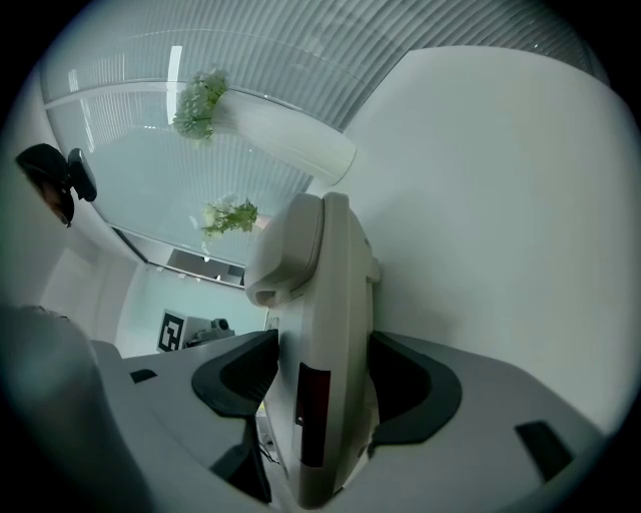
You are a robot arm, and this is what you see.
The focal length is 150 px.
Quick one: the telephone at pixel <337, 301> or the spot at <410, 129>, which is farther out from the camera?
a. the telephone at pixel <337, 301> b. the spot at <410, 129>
b
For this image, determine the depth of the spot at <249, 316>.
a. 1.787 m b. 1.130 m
a
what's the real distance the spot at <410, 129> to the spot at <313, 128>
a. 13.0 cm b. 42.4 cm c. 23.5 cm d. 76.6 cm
a
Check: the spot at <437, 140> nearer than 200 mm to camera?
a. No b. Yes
b
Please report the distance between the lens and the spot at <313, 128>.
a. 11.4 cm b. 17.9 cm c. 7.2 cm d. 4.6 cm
b
